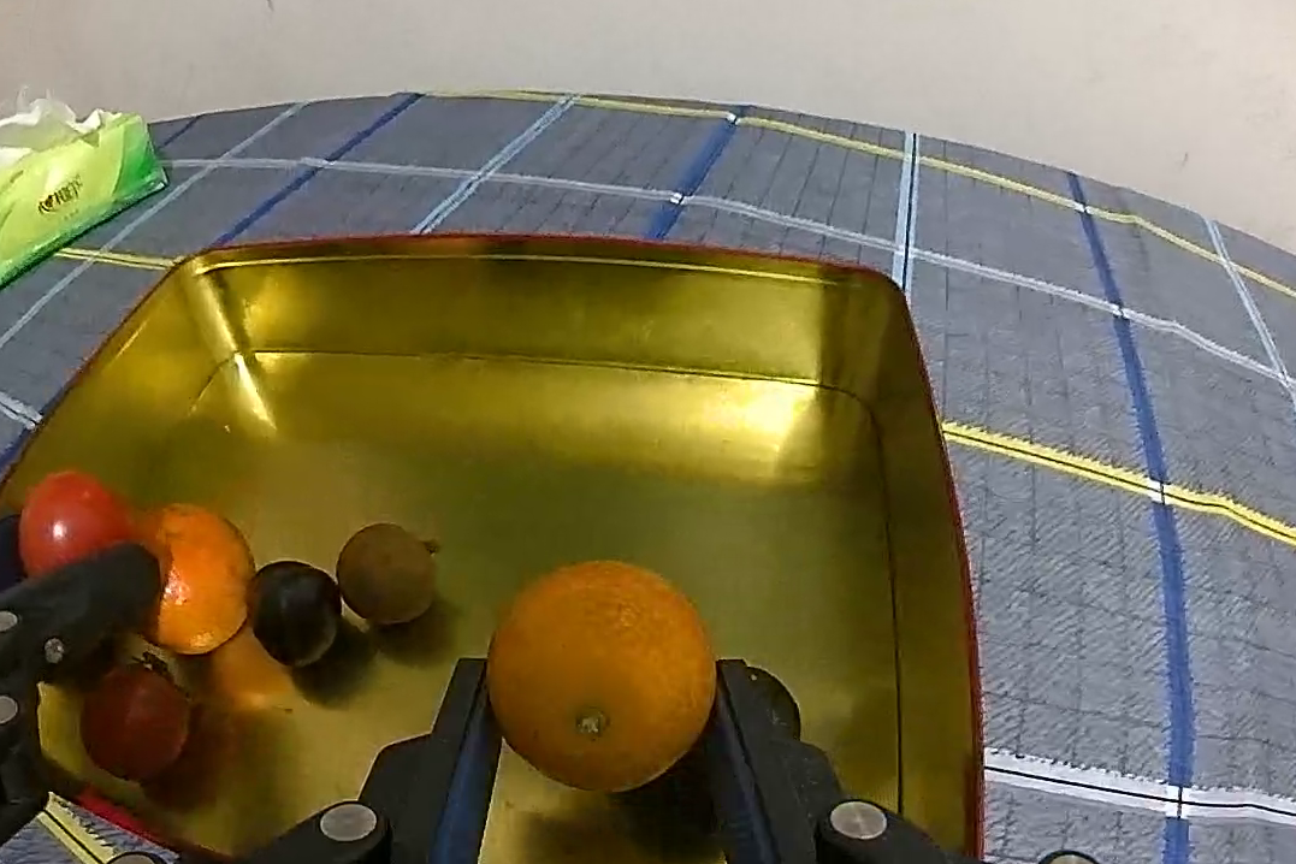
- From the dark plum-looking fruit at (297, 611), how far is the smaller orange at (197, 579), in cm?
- Around 2.8 centimeters.
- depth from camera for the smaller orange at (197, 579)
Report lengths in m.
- Approximately 0.161 meters.
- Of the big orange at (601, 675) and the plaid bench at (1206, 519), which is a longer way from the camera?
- I think the plaid bench.
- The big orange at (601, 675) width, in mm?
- About 33 millimeters.
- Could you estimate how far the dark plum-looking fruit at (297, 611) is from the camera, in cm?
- Roughly 16.3 centimeters.
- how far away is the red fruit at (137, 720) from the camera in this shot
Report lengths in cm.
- Close to 14.2 centimeters.
